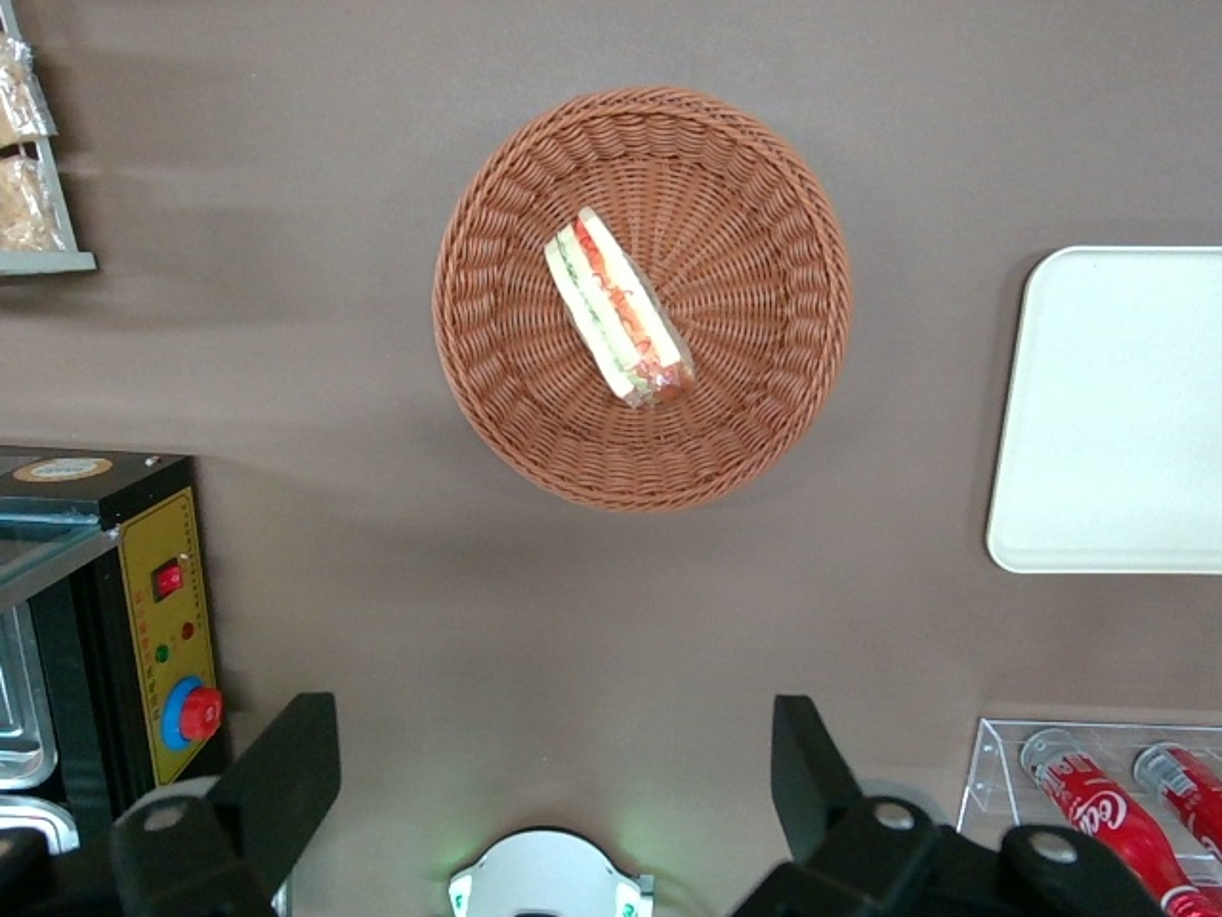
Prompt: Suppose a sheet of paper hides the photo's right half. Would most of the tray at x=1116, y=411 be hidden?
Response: yes

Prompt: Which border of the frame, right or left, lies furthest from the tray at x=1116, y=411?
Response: left

